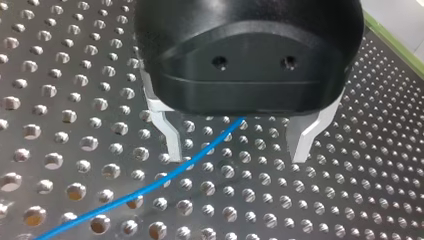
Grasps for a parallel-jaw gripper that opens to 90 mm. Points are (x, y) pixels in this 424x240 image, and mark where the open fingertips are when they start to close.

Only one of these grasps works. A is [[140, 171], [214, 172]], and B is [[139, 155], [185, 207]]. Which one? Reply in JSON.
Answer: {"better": "B", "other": "slips"}

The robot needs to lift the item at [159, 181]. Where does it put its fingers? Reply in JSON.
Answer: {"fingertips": [[161, 157], [189, 195]]}

